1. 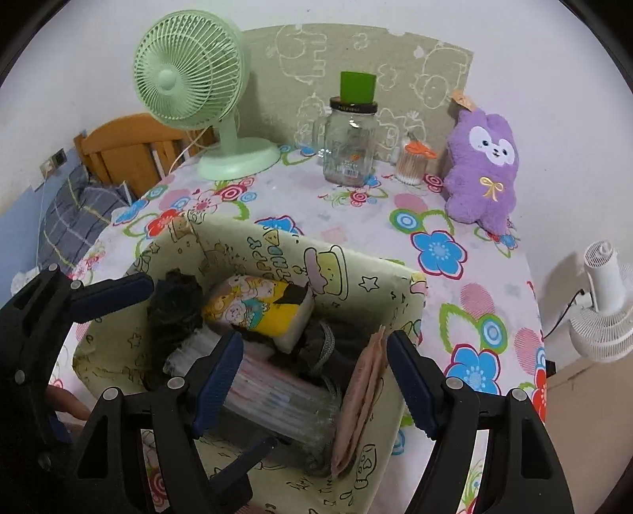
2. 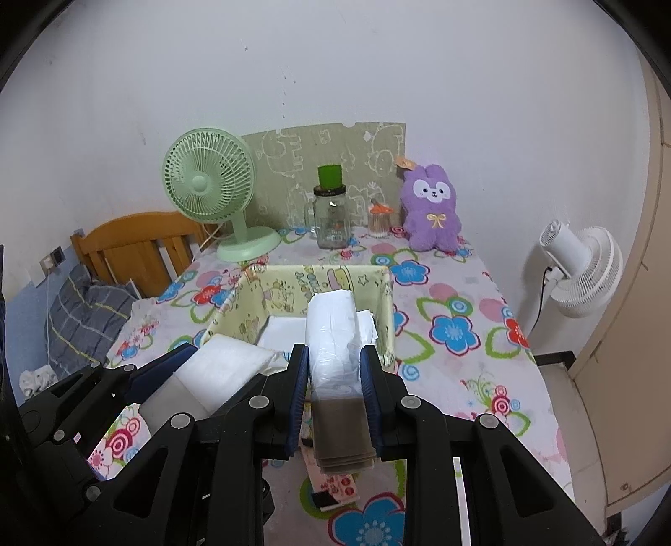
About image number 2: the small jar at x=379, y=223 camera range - 23.8 inches
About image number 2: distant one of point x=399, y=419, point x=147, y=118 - point x=147, y=118
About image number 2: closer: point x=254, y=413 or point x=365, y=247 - point x=254, y=413
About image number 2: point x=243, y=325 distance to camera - 12.6 inches
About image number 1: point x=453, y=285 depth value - 10.2 inches
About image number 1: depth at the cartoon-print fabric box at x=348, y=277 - 6.4 inches
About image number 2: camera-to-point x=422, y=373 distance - 12.0 inches
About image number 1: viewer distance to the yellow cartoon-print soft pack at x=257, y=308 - 6.3 inches
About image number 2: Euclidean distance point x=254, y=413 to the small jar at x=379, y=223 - 23.0 inches
